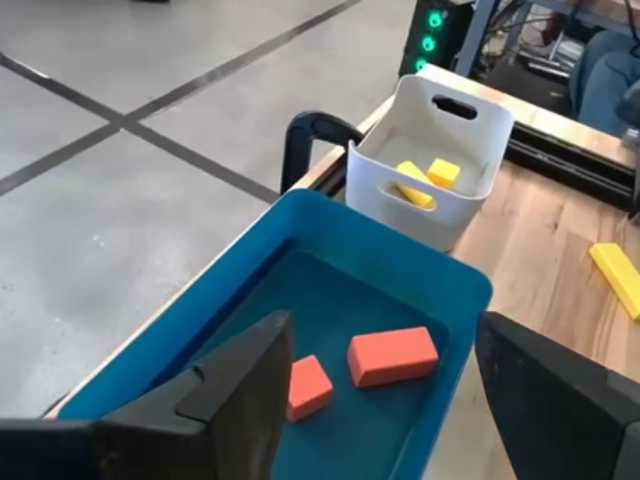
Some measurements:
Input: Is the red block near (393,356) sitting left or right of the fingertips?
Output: Right
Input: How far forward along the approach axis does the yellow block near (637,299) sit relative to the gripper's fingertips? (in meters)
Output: 0.302 m
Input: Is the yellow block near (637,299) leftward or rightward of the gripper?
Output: Right
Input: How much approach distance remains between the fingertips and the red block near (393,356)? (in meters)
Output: 0.191 m
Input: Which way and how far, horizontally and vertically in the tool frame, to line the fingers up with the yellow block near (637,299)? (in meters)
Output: Right by 0.268 m / down by 0.134 m
